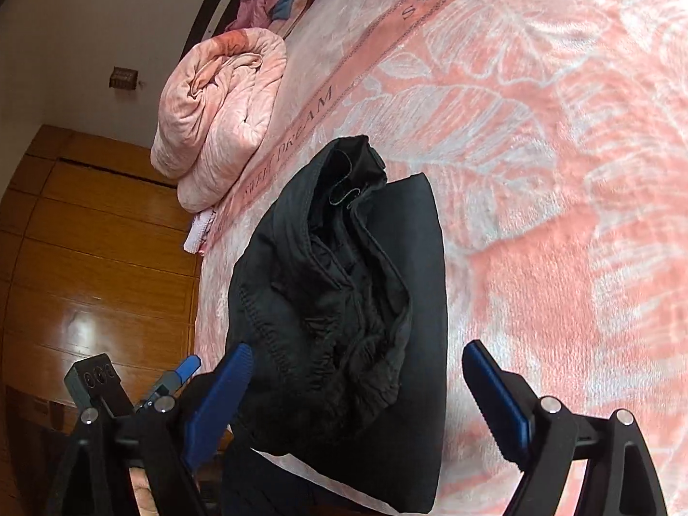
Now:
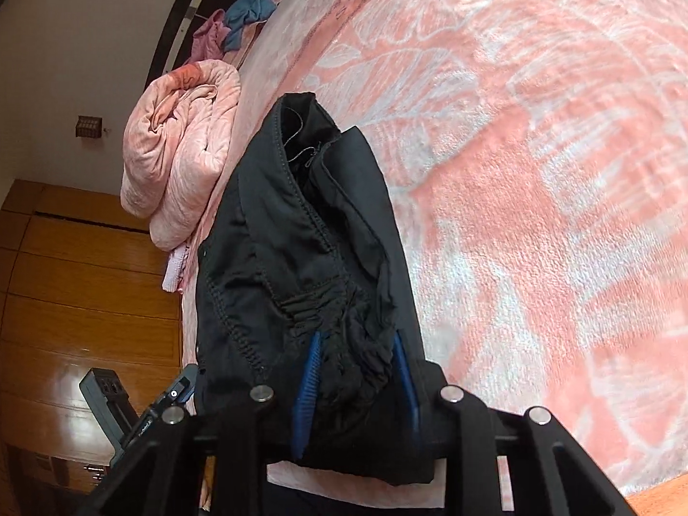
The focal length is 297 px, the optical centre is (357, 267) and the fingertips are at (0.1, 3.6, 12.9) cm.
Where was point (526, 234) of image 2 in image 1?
[563, 337]
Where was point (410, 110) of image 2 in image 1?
[481, 165]
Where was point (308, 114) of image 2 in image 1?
[359, 156]
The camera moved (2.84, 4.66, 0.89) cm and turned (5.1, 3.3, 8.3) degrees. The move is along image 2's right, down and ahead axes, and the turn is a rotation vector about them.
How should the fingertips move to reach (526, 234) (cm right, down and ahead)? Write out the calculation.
In image 1: (563, 337)
Lens distortion: too large to triangulate
Depth ≈ 11.6 cm
Right of the camera ≈ 7.5 cm
Down from the camera ≈ -1.5 cm
Offset = (right, down, depth) − fingertips = (7.5, -1.5, 11.6) − (0.1, 3.6, 12.9) = (7.4, -5.1, -1.3) cm
If I closed now, would that point be between the fingertips? no
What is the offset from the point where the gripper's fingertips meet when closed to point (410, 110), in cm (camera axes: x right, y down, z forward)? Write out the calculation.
In image 1: (481, 165)
Lens distortion: too large to triangulate
Depth ≈ 18.7 cm
Right of the camera ≈ 3.8 cm
Down from the camera ≈ -11.2 cm
Offset = (right, down, depth) − fingertips = (3.8, -11.2, 18.7) − (0.1, 3.6, 12.9) = (3.7, -14.8, 5.8) cm
If I closed now, would that point be between the fingertips? no
